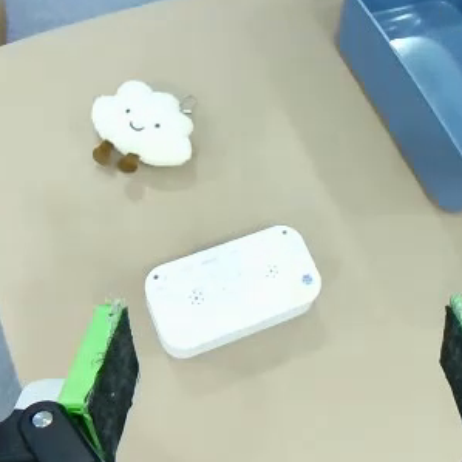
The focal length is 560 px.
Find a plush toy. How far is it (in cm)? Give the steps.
Location: (141, 124)
Edges: (95, 128), (192, 124)
Size in the image = sqrt((192 - 95)^2 + (128 - 124)^2) = 97 px
Physical size: about 9.2 cm
Distance = focal length * physical size / size in the image = 560 * 9.2 / 97 = 53.1 cm
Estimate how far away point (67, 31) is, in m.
0.580
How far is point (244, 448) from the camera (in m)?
0.416
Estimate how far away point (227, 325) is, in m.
0.418
